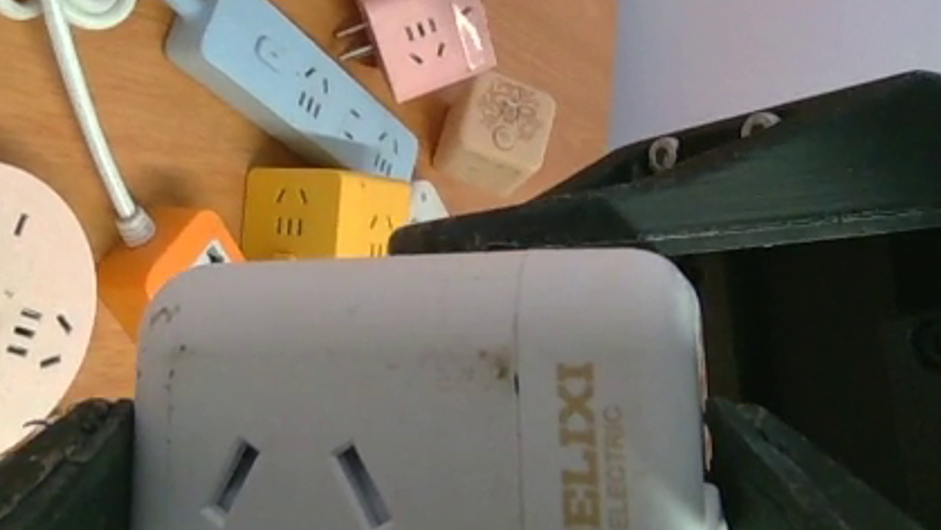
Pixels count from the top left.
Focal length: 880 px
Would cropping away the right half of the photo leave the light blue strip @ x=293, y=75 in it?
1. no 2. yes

2. yes

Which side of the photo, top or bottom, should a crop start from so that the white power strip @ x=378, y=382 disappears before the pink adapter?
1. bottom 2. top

1. bottom

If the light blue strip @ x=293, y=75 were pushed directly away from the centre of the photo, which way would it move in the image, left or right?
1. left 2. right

1. left

